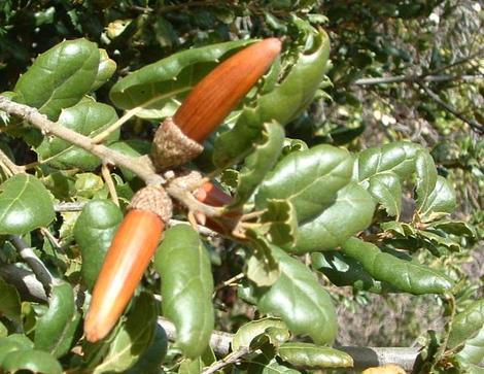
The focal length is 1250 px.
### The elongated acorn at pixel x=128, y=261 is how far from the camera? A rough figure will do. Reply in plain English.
The depth is 0.26 metres.

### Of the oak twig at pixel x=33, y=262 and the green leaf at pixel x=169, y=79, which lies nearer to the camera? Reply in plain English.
The green leaf, I think.

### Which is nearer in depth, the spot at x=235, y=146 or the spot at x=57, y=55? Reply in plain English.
The spot at x=235, y=146 is closer.

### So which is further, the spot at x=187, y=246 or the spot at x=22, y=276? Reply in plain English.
That's the spot at x=22, y=276.

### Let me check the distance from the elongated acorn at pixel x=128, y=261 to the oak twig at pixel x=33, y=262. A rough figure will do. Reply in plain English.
I get 0.10 metres.

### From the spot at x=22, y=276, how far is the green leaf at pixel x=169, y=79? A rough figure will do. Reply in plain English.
They're about 0.10 metres apart.

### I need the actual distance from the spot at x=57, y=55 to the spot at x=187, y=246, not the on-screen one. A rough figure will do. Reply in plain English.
Roughly 0.09 metres.

